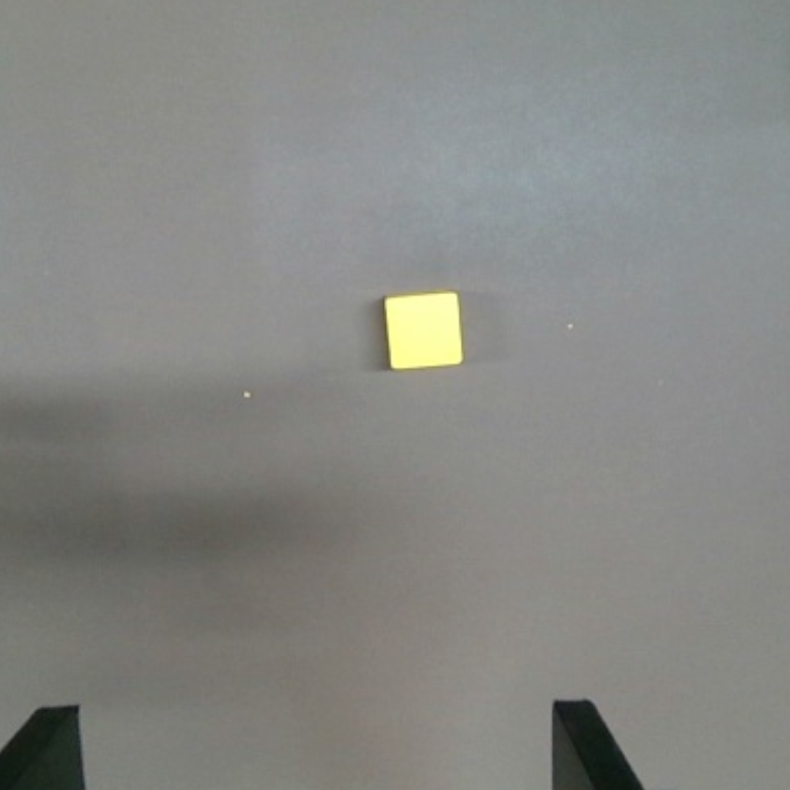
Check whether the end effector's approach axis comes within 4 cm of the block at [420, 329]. no
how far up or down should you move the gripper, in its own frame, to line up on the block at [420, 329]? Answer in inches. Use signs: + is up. 3.2
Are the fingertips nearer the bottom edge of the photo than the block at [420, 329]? yes
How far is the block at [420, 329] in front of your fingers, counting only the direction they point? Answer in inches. 15.8
